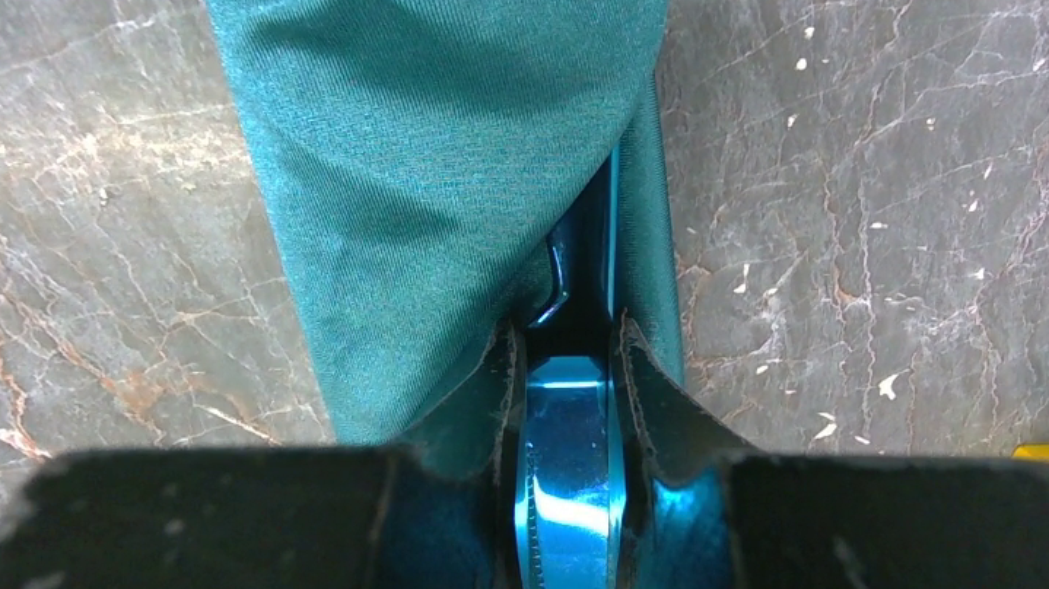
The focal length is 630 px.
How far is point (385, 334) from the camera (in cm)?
13.5
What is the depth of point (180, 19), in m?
0.115
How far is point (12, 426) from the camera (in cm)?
14.0
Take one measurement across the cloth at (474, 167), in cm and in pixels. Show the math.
Actual span ≈ 8.4 cm
Opposite edges: (256, 176), (662, 161)
Apparent span = sqrt((662 - 256)^2 + (176 - 161)^2) = 406 px
